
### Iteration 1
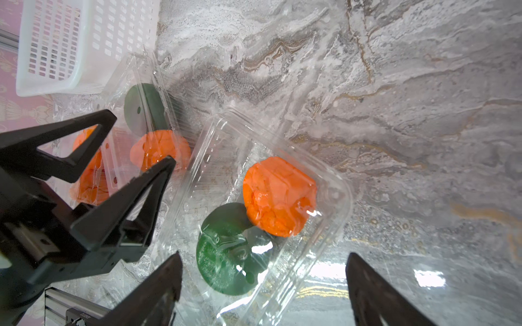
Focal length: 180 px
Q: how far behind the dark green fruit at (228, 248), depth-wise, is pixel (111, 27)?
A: Compared with the dark green fruit at (228, 248), pixel (111, 27) is farther from the lens by 4 in.
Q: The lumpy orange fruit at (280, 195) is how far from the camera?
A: The lumpy orange fruit at (280, 195) appears at a camera distance of 5 in.
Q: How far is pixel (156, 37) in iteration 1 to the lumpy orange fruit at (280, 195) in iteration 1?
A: The vector from pixel (156, 37) in iteration 1 to the lumpy orange fruit at (280, 195) in iteration 1 has a length of 14 in.
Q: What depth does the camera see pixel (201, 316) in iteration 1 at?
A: Relative to the camera, pixel (201, 316) in iteration 1 sits at a depth of 10 in.

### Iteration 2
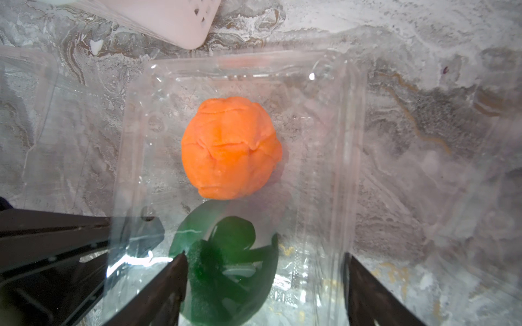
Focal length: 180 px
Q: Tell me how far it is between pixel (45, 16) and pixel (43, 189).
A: Between pixel (45, 16) and pixel (43, 189), the distance is 8 in.
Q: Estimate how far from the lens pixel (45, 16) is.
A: The depth of pixel (45, 16) is 10 in.
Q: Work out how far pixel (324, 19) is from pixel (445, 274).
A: Taking depth into account, pixel (324, 19) and pixel (445, 274) are 8 in apart.

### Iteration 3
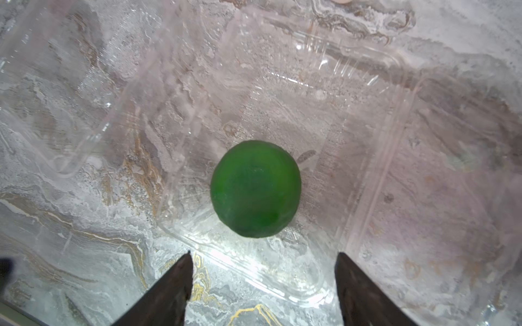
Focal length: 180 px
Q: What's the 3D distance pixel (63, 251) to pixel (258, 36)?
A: distance from pixel (63, 251) to pixel (258, 36) is roughly 12 in
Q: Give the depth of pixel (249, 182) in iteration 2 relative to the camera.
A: In camera coordinates, pixel (249, 182) in iteration 2 has a depth of 5 in.
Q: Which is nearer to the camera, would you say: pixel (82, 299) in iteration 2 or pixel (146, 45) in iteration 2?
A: Checking pixel (82, 299) in iteration 2 against pixel (146, 45) in iteration 2, the one with less depth is pixel (82, 299) in iteration 2.
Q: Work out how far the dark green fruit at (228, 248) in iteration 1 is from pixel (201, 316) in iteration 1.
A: The distance from the dark green fruit at (228, 248) in iteration 1 to pixel (201, 316) in iteration 1 is 7 in.
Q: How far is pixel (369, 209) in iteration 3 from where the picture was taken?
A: Judging by eye, pixel (369, 209) in iteration 3 is 7 in from the camera.
